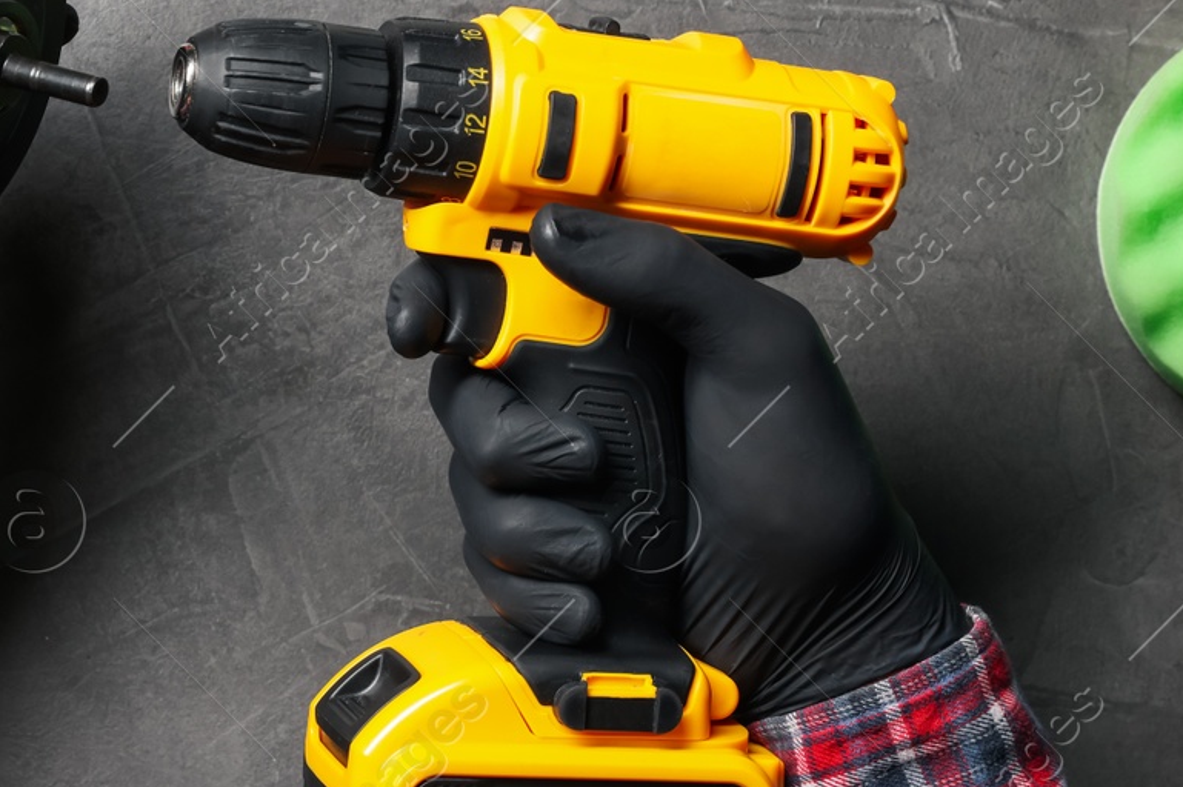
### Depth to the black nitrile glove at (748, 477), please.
516mm

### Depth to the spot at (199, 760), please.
601mm

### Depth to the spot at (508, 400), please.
500mm

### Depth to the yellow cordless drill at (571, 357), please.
502mm

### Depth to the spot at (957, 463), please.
624mm

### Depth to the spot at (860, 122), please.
493mm

